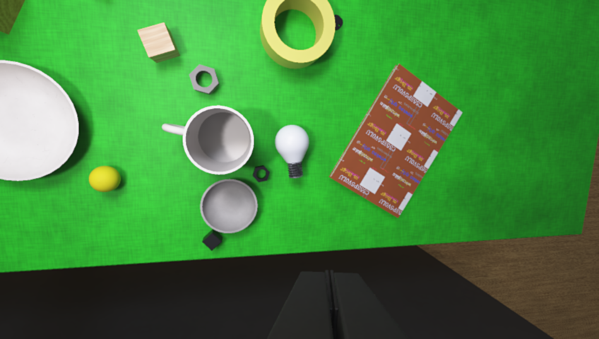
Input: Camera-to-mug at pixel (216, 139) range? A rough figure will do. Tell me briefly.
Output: 47 centimetres or so.
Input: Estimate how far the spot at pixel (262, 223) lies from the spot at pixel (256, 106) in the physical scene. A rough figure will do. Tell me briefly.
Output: approx 20 centimetres
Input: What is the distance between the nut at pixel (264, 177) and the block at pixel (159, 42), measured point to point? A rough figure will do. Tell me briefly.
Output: About 25 centimetres, straight-line.
